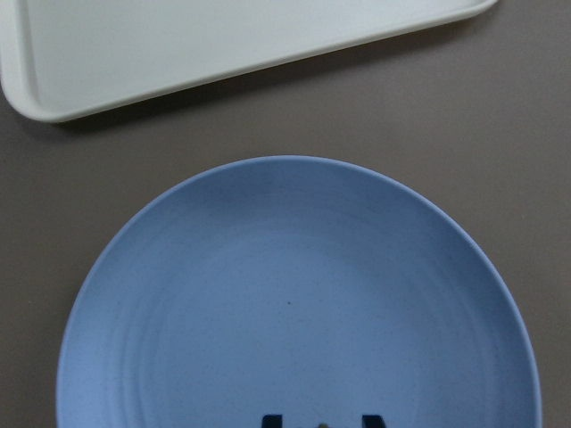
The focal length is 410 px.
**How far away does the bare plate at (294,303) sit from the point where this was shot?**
0.220 meters

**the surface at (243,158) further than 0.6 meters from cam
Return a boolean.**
false

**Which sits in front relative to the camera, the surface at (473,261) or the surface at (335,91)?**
the surface at (473,261)

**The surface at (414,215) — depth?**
0.199 meters

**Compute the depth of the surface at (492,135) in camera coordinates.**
0.223 meters

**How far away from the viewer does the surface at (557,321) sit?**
0.207 meters

